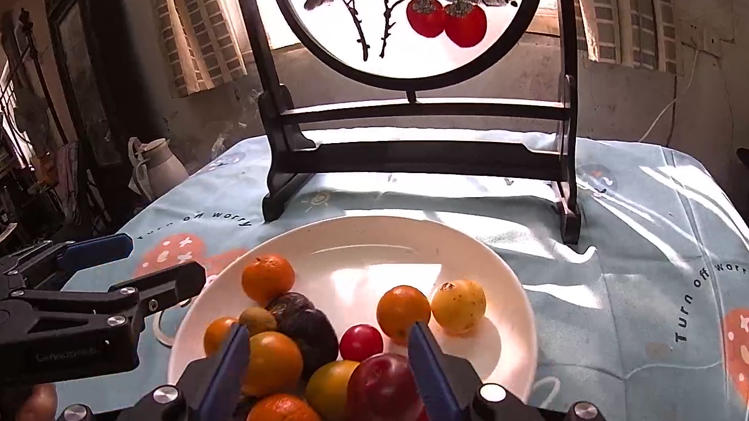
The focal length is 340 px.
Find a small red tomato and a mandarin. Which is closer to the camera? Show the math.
Small red tomato: at (361, 342), depth ≈ 20.8 cm
Mandarin: at (267, 278), depth ≈ 26.5 cm
Depths: 20.8 < 26.5
Closer: small red tomato
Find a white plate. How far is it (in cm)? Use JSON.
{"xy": [499, 347], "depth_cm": 19.5}
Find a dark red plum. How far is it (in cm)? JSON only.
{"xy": [382, 389], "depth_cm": 14.3}
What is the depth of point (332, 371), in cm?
17.9
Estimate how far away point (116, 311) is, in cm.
11.0
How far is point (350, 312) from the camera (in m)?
0.260
